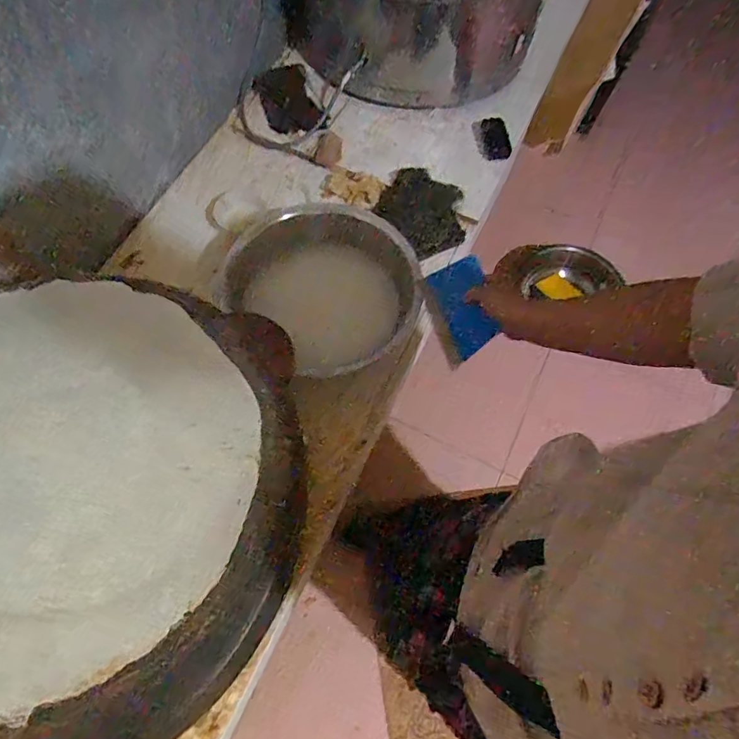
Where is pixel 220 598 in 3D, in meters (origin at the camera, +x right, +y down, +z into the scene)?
(-0.148, 0.226, 0.475)

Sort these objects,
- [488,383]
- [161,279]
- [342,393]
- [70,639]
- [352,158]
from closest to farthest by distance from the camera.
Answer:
[70,639]
[342,393]
[161,279]
[352,158]
[488,383]

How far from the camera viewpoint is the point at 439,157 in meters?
1.161

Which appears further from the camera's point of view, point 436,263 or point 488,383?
point 488,383

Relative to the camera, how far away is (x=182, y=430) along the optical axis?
53.8 cm

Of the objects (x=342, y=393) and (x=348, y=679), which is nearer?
(x=342, y=393)

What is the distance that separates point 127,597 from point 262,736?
95.6 cm

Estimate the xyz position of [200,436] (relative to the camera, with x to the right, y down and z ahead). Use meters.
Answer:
(-0.189, 0.075, 0.537)

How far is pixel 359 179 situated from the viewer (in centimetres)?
104.7

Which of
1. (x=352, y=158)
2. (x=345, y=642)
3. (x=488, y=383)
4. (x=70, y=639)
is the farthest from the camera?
(x=488, y=383)

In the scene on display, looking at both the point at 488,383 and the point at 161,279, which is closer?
the point at 161,279

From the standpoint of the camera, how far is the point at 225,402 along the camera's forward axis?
0.549m

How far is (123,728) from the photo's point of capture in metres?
0.433

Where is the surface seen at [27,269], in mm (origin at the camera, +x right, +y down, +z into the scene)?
(-553, -162, 767)

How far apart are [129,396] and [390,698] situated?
102.3 cm

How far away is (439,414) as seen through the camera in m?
1.413

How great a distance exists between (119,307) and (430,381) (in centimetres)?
93.2

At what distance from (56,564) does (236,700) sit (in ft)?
1.201

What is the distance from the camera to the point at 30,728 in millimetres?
417

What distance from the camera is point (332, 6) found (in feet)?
3.250

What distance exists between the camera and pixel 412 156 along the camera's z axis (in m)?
1.146

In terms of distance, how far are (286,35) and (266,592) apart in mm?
1126

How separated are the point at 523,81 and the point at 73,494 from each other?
49.31 inches
